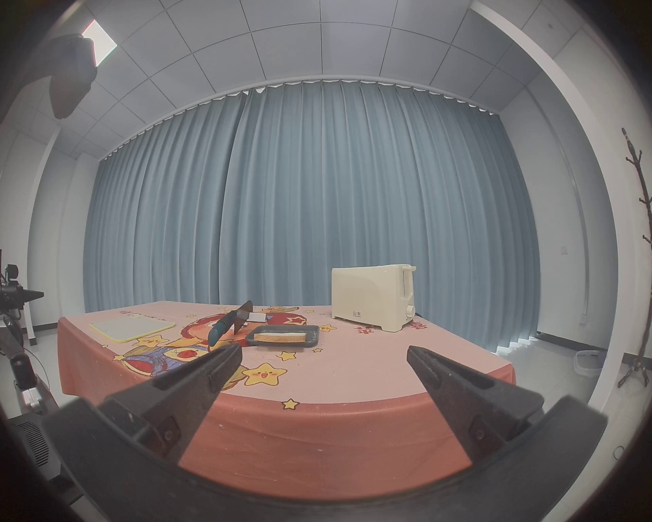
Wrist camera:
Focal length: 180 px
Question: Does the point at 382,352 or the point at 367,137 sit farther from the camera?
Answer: Comparing how far the point at 382,352 and the point at 367,137 are from the camera, the farther is the point at 367,137.

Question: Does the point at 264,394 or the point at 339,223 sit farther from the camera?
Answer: Comparing how far the point at 264,394 and the point at 339,223 are from the camera, the farther is the point at 339,223.

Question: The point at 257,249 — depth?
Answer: Judging by eye, the point at 257,249 is 126cm from the camera.

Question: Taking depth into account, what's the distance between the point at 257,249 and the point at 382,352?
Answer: The straight-line distance between the point at 257,249 and the point at 382,352 is 117cm.

